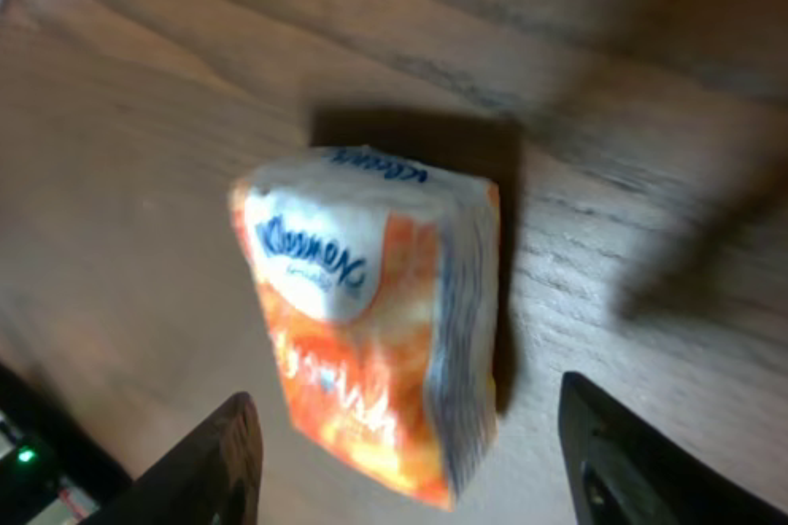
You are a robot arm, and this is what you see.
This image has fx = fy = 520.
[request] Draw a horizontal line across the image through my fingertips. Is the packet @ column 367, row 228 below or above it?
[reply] above
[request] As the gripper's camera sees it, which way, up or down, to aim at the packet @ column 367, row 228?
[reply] up
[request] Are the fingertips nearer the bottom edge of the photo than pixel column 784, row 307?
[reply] yes
